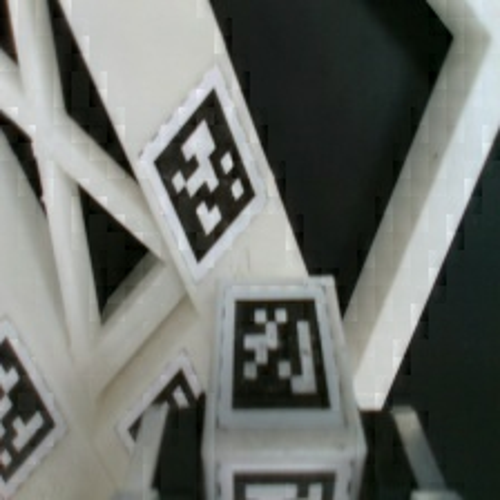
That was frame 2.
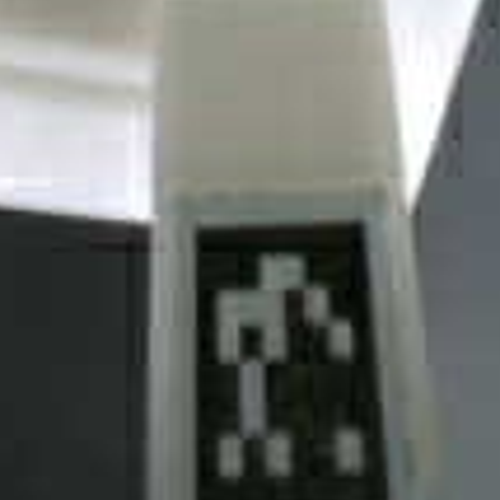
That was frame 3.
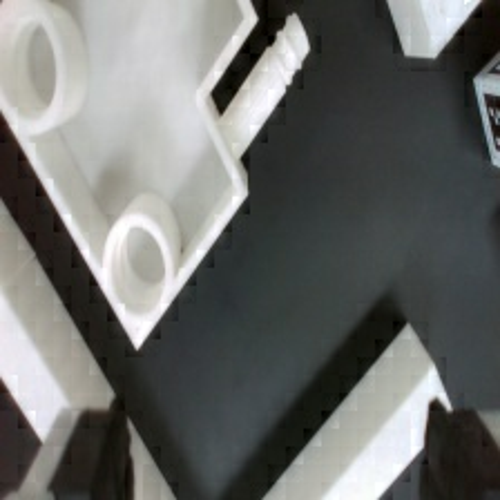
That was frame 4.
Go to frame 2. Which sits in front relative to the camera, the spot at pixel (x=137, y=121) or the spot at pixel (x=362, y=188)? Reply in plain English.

The spot at pixel (x=137, y=121), it seems.

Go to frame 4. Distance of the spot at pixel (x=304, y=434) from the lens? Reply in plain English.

21.8 centimeters or so.

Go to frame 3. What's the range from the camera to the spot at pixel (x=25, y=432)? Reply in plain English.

Estimated at 25.6 centimeters.

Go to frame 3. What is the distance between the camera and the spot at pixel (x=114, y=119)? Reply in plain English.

13.4 centimeters, roughly.

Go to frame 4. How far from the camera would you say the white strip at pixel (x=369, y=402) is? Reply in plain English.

It's 20.2 centimeters away.

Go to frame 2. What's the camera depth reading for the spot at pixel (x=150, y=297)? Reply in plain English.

Around 11.1 centimeters.

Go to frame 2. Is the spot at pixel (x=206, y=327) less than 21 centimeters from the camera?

Yes

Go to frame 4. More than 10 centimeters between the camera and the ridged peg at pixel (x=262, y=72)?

Yes

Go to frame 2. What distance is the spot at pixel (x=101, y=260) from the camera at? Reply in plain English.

That's 19.8 centimeters.

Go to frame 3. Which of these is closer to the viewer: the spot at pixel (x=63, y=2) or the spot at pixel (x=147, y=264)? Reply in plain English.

The spot at pixel (x=63, y=2).

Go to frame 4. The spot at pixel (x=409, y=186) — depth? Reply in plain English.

Maybe 19.5 centimeters.

